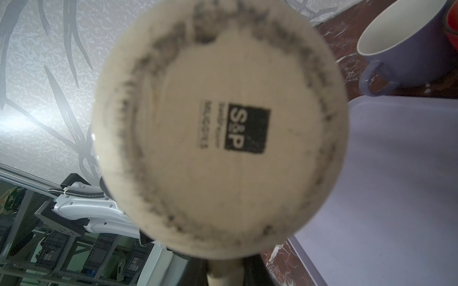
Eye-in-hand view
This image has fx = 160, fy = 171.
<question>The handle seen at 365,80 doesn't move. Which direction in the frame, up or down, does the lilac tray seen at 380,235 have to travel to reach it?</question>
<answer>Up</answer>
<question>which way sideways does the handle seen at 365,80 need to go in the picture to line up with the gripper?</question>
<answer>Left</answer>
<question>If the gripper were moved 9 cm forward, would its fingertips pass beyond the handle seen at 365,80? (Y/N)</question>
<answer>N</answer>
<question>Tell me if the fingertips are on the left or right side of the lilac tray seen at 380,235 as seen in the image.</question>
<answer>Left</answer>
